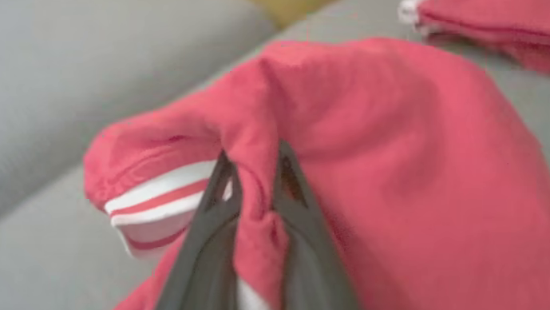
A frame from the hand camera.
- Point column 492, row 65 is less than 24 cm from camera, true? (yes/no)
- no
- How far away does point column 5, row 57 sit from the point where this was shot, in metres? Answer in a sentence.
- In camera coordinates, point column 5, row 57 has a depth of 0.512 m.
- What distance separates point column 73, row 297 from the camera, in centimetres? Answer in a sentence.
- Seen from the camera, point column 73, row 297 lies at a depth of 21.4 cm.
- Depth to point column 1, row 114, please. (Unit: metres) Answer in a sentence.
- From where the picture was taken, point column 1, row 114 is about 0.428 m away.
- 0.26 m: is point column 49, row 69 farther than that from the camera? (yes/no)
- yes
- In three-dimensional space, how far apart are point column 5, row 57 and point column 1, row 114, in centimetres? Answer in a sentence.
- Point column 5, row 57 and point column 1, row 114 are 13.7 cm apart.
